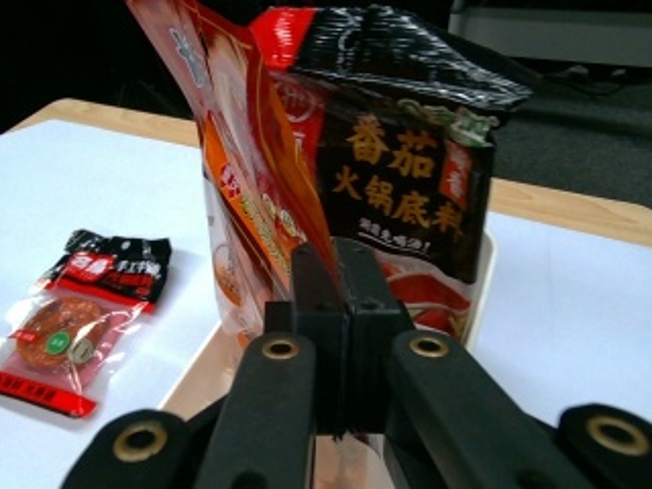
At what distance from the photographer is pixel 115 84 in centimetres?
148.8

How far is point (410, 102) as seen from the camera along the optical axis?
16.9cm

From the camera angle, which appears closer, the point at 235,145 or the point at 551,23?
the point at 235,145

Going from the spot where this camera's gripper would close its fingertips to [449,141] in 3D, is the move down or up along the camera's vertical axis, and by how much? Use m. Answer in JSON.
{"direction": "up", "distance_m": 0.047}

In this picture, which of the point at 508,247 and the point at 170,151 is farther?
the point at 170,151

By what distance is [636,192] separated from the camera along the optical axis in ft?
4.606

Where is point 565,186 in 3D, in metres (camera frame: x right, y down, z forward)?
(0.743, -0.181, 1.440)

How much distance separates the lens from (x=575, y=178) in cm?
146.9

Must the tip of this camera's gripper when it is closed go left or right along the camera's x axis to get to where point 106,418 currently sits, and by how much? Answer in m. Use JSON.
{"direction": "left", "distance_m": 0.147}

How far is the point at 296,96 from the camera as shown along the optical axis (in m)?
0.214

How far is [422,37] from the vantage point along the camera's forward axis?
166 millimetres

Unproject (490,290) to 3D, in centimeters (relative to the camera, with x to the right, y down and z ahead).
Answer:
(12.7, 3.6, 35.5)

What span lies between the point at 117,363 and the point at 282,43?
0.818 ft

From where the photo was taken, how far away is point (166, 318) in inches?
13.39

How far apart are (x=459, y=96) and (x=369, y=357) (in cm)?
10.9

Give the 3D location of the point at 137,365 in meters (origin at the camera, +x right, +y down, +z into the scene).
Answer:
(-0.137, 0.088, 0.312)

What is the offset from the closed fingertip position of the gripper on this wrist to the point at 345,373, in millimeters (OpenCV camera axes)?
(4, 17, -33)

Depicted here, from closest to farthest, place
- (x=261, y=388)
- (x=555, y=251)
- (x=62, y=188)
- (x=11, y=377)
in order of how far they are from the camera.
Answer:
(x=261, y=388), (x=11, y=377), (x=555, y=251), (x=62, y=188)

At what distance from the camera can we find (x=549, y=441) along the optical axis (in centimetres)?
5.3

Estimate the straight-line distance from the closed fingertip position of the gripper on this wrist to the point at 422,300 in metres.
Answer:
0.120

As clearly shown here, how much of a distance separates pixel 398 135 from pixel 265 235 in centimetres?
10.1

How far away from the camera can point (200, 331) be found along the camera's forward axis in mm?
331

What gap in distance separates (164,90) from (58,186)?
3.960 ft

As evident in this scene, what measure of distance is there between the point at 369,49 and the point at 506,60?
5.1cm

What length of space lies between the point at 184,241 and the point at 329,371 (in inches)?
13.78

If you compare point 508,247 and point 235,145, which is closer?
point 235,145

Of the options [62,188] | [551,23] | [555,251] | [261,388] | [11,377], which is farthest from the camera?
[551,23]
